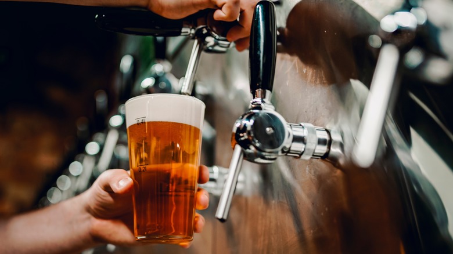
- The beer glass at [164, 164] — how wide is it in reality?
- About 6.9 cm across.
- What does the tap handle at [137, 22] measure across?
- Around 3.0 cm across.
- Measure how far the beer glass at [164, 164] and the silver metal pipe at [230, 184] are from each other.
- I'd say 10.3 cm.
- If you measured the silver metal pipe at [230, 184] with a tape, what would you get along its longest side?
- About 6.8 cm, I think.
